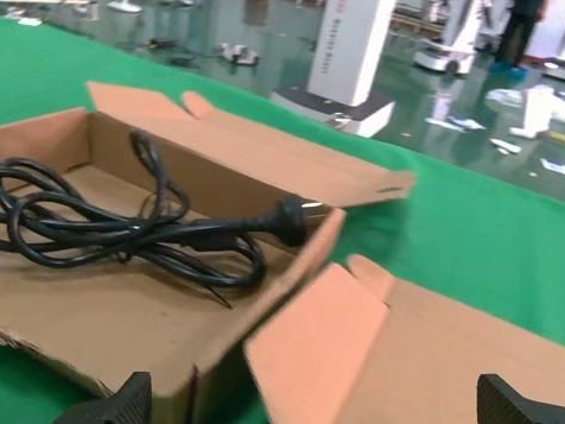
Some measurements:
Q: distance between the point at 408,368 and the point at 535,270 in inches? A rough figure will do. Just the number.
9
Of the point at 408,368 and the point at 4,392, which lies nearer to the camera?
point at 4,392
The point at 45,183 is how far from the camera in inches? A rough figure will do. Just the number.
12
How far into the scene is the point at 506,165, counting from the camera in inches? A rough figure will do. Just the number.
118
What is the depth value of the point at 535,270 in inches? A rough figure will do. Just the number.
17
